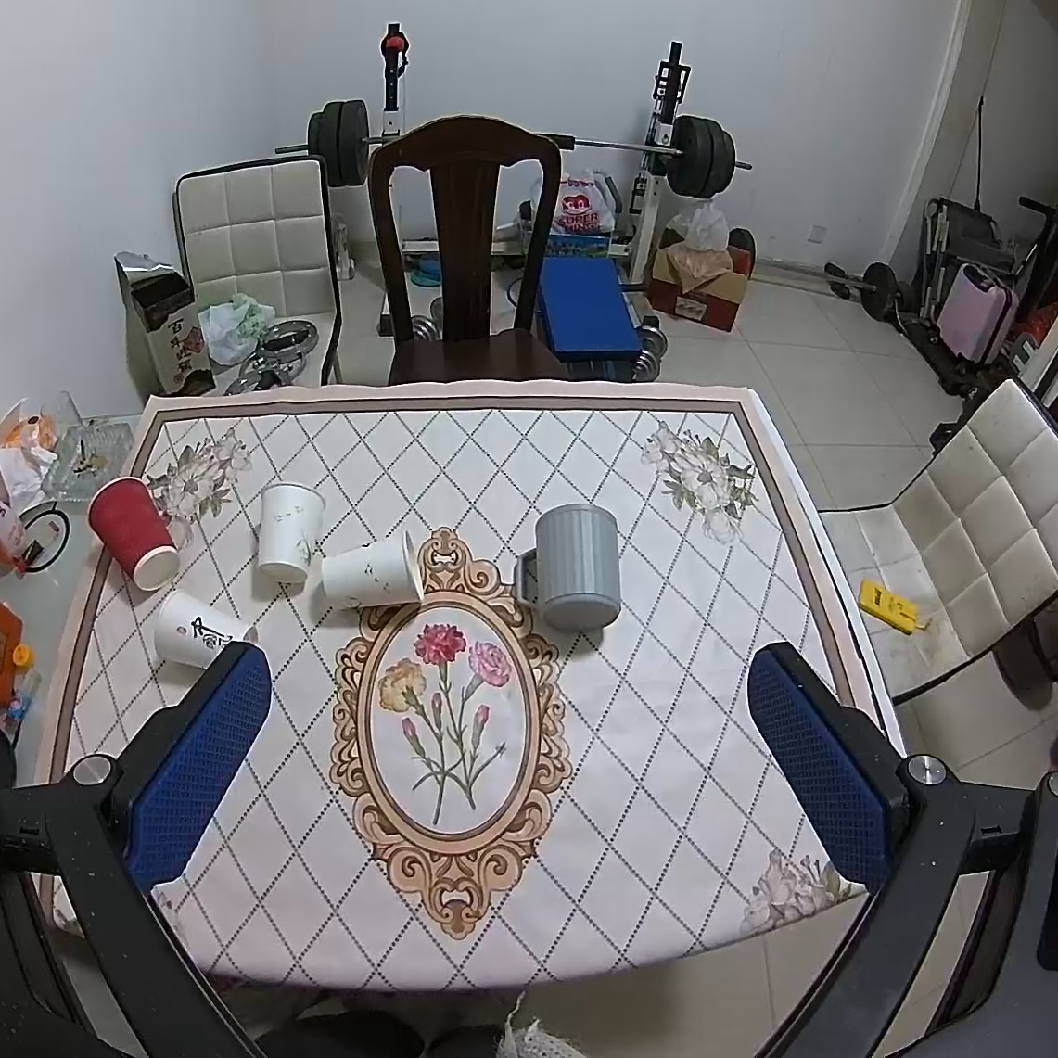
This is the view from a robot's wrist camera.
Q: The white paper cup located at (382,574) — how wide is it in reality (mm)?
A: Roughly 56 millimetres.
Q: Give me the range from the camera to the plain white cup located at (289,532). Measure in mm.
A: Roughly 541 millimetres.
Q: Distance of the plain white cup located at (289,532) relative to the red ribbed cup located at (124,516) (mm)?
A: Roughly 198 millimetres.
